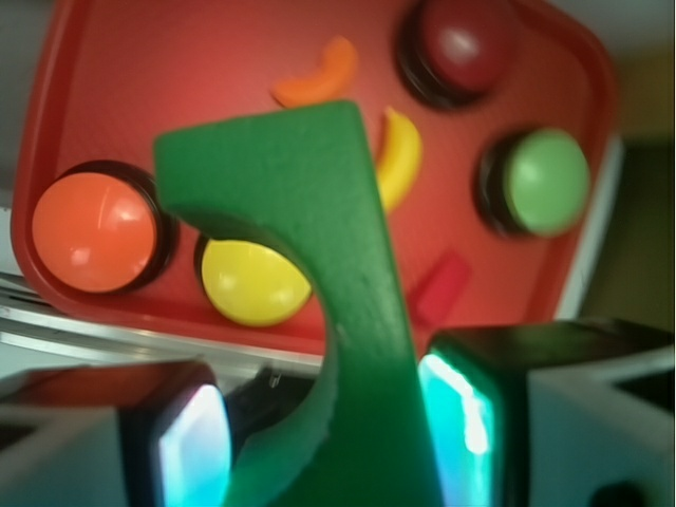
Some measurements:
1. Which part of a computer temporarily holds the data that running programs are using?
RAM (random-access memory)
2. Does the point at <58, 191> or the green button at <546, 182> sit farther from the camera?
The green button at <546, 182> is further.
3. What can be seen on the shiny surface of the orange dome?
It has bright white patches of reflected light.
4. Kindly provide the distance between the point at <58, 191> and the point at <242, 255>.
They're about 0.110 m apart.
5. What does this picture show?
A robot's gripper holds a green curved block above a red tray with colourful domed buttons and a few small toy-like pieces on it.
6. camera to the point at <73, 150> distance pls
Close to 0.216 m.
